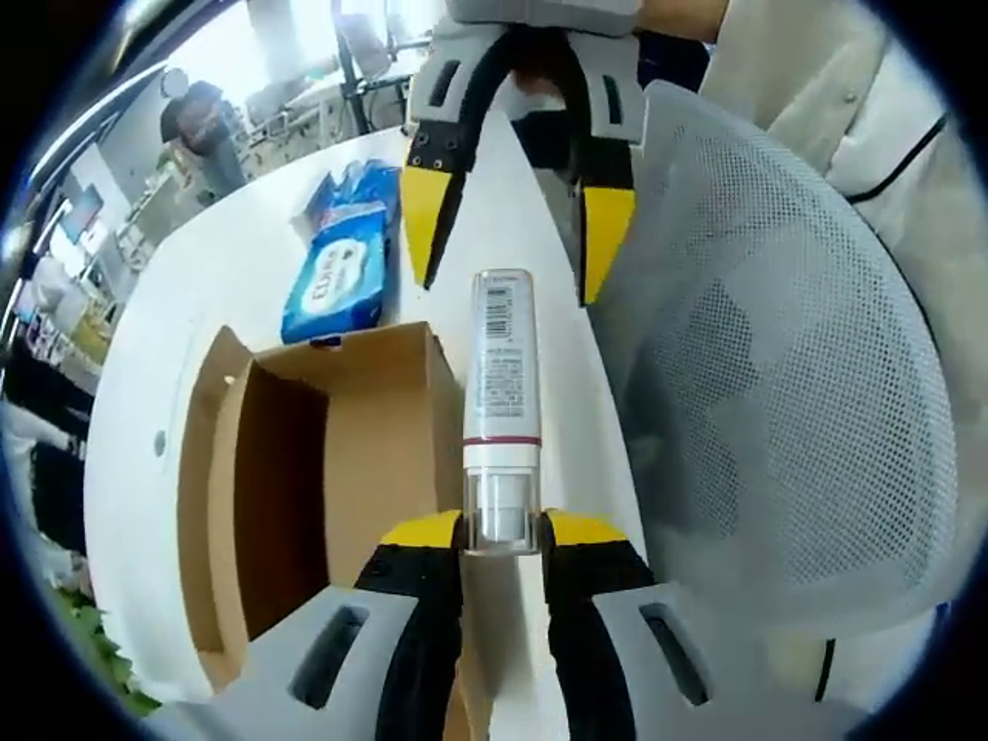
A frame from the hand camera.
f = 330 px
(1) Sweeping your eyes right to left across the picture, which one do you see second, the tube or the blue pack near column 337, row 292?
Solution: the blue pack
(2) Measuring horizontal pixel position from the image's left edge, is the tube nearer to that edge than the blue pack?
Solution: no
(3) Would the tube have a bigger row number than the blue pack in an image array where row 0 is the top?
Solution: yes
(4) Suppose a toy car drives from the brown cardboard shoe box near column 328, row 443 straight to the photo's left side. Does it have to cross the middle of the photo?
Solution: no
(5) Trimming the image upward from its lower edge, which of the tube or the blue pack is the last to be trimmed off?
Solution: the blue pack
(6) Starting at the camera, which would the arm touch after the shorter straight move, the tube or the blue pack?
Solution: the tube
